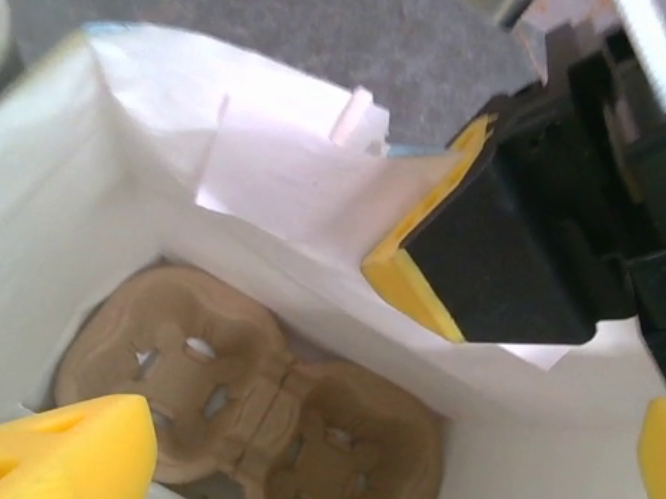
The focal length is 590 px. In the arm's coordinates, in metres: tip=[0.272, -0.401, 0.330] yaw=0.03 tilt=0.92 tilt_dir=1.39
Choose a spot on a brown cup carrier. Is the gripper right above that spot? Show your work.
Brown cup carrier: at (333, 451)
Spot straight below the gripper: (268, 467)
Error right in the image: about 0.037 m
Error up in the image: about 0.009 m
Image right, in the arm's axes = (cos(yaw), sin(yaw)) = (cos(0.03), sin(0.03)) = (1.000, 0.030)
Image up, in the arm's axes = (-sin(yaw), cos(yaw)) = (-0.030, 1.000)
Move = error right * image right + error up * image up = 0.037 * (1.000, 0.030) + 0.009 * (-0.030, 1.000) = (0.037, 0.010) m
New position = tip + move = (0.272, -0.401) + (0.037, 0.010) = (0.309, -0.391) m
Distance to move = sqrt(0.037^2 + 0.010^2) = 0.038 m
Lined up (within 0.02 m)? 0.038 >= 0.02, so no
